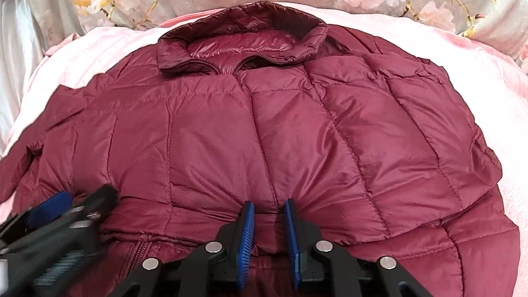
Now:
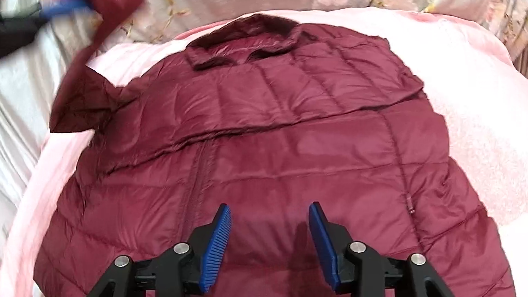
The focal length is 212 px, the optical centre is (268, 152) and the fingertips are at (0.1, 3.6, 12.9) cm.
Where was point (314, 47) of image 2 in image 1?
[345, 64]
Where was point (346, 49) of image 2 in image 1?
[396, 78]
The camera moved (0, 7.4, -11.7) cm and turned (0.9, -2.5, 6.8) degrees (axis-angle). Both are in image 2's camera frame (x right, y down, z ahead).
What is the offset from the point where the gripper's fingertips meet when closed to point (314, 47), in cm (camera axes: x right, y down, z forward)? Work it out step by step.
Same point in image 1: (345, 64)
Lens distortion: significant, but it mostly cancels in the depth
With the camera's turn undone = (345, 64) rotated by (-0.9, 2.5, -6.8) degrees = (344, 57)
Disparity in x = 344 − 314 = 30 px
Pixels from centre = 344 − 268 = 76 px
Depth = (focal length × move right − pixels from centre × move ahead) / disparity = (212 × 0 − 76 × (-11.7)) / 30 = (0 − (-889.2)) / 30 = 889.2 / 30 = 29.6 cm
Right of the camera ≈ 7.2 cm
Down from the camera ≈ -16.3 cm
From the fingertips = (right, down, depth) − fingertips = (7.2, -16.3, 29.6) − (0.1, 3.6, 12.9) = (7.1, -19.9, 16.7) cm
Is that point where the fingertips would close? no
